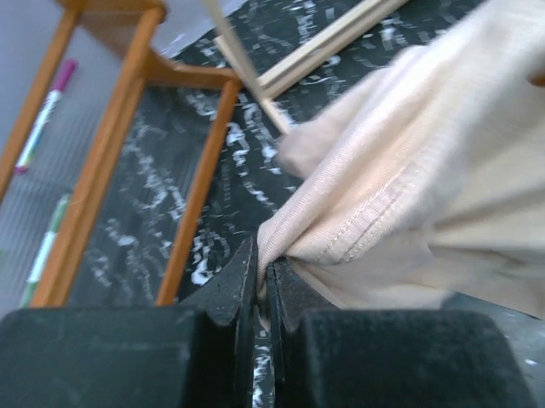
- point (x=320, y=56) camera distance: 451 millimeters
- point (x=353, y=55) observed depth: 454 millimeters
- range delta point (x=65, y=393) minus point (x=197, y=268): -414 millimeters
